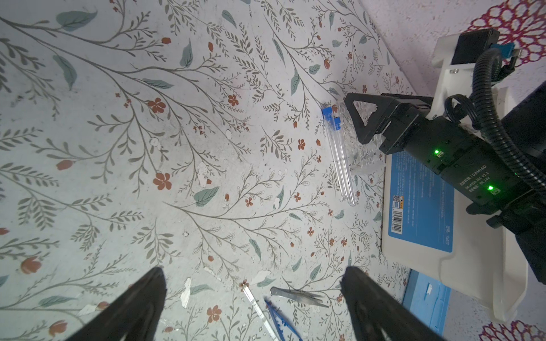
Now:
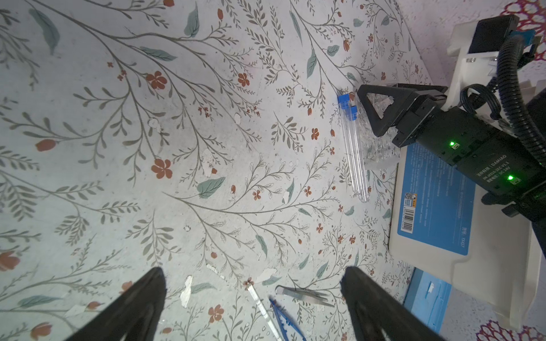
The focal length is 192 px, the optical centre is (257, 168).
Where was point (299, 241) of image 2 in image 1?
[291, 244]
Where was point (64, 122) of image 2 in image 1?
[80, 145]
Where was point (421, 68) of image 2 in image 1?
[402, 78]
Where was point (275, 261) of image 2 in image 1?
[269, 263]
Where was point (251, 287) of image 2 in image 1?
[246, 289]
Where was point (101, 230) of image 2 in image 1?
[110, 236]
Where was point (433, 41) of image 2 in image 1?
[411, 54]
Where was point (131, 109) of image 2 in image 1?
[135, 131]
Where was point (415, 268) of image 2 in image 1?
[410, 270]
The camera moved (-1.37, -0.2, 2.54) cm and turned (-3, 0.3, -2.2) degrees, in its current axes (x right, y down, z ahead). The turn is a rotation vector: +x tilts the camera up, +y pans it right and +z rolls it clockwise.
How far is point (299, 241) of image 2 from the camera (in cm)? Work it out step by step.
In image 1: (291, 244)
Lens distortion: small
With the camera's turn undone = (291, 244) rotated by (3, -0.3, 2.2) degrees = (287, 234)
Parallax in x = 287 - 299 = -12 px
Pixels from centre = 287 - 257 = 30 px
Depth = (focal length × move right - pixels from centre × move ahead) / parallax = (192 × (-1.37) - 30 × 2.54) / (-12) = (-263.04 - 76.2) / (-12) = -339.24 / (-12) = 28.3 cm
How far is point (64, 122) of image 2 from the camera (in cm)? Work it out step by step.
In image 1: (80, 145)
Lens distortion: small
With the camera's turn undone = (80, 145) rotated by (3, -0.3, 2.2) degrees = (78, 128)
Parallax in x = 78 - 64 = 14 px
Pixels from centre = 78 - 257 = -179 px
Depth = (focal length × move right - pixels from centre × move ahead) / parallax = (192 × (-1.37) - (-179) × 2.54) / 14 = (-263.04 - (-454.66)) / 14 = 191.62 / 14 = 13.7 cm
